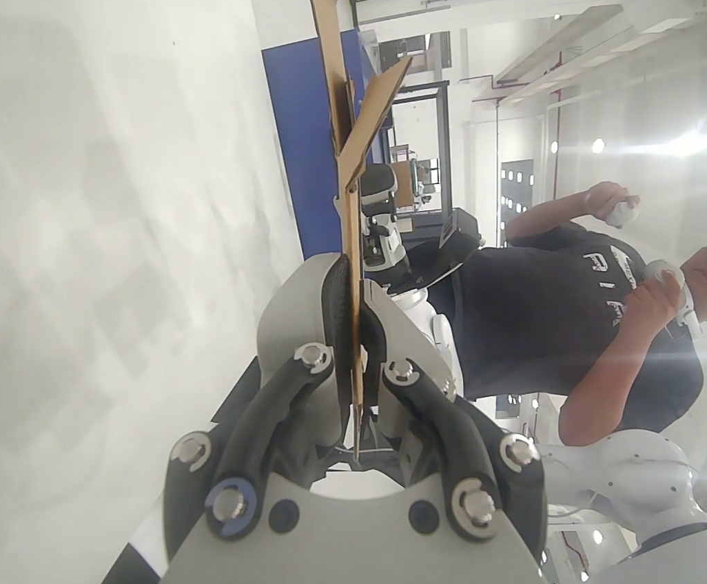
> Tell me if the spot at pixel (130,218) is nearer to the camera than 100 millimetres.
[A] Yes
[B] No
[B]
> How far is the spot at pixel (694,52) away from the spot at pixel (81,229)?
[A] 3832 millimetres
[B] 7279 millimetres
[B]
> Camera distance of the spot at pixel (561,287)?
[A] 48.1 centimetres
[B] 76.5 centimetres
[B]
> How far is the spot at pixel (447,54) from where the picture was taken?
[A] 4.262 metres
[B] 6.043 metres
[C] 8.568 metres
[B]
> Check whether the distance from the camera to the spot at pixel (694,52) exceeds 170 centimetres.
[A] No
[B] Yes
[B]
